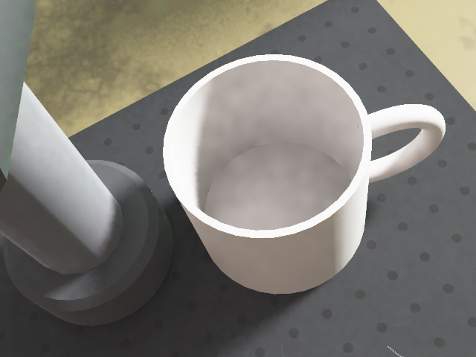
The mug at 283,167 has a depth from the camera of thirty-two centimetres.
Between the spot at pixel 396,253 and the spot at pixel 310,53, the one that comes first in depth is the spot at pixel 396,253.
In camera coordinates, the spot at pixel 274,281 has a depth of twenty-eight centimetres.
The spot at pixel 291,105 has a depth from the camera of thirty centimetres.
The spot at pixel 117,130 sits thirty-five centimetres from the camera.
Relative to the camera, the spot at pixel 16,74 sits at a depth of eighteen centimetres.
The distance between the camera and the spot at pixel 353,262 comes out to thirty centimetres.
